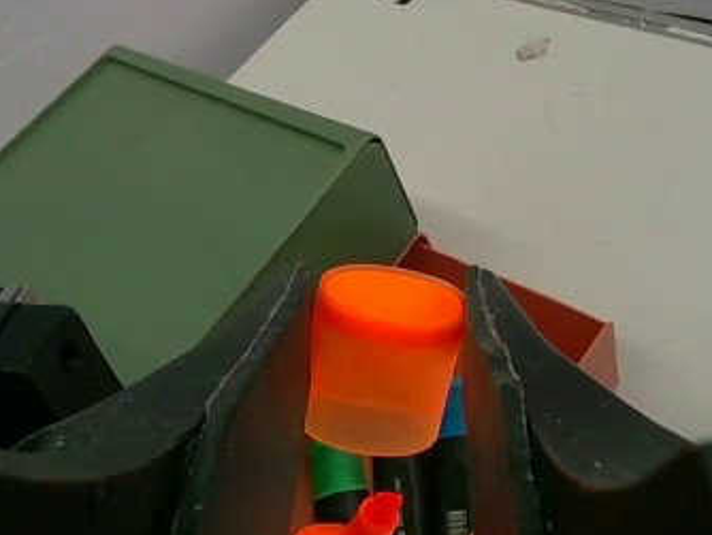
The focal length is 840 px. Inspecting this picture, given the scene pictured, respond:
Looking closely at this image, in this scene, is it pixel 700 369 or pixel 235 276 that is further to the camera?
pixel 700 369

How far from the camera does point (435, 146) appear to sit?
65.7 centimetres

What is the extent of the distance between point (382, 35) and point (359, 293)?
0.662 meters

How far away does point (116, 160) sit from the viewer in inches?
16.48

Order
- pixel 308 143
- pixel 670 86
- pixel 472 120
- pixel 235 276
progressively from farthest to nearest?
pixel 472 120 → pixel 670 86 → pixel 308 143 → pixel 235 276

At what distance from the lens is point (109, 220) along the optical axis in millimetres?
395

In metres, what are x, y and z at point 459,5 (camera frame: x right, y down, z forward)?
(0.096, -0.242, 0.750)

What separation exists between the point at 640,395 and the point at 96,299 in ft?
1.008

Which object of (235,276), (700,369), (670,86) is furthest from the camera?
(670,86)

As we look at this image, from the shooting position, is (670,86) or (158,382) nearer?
(158,382)

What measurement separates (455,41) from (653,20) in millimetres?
171

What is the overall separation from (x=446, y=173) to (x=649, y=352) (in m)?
0.215

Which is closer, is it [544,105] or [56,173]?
[56,173]

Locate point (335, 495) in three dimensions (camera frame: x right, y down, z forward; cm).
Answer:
(-0.9, 10.9, 41.5)

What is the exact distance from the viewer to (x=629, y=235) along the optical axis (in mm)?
548

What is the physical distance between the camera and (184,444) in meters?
0.076

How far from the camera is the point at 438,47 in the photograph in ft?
2.380

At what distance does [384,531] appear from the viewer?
163 mm

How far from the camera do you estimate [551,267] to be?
55.6 centimetres

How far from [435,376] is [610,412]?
0.057m

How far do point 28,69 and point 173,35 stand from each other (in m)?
0.141

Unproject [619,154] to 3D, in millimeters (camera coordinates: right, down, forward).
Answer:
(191, -82, 589)

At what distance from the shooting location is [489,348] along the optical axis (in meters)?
0.105
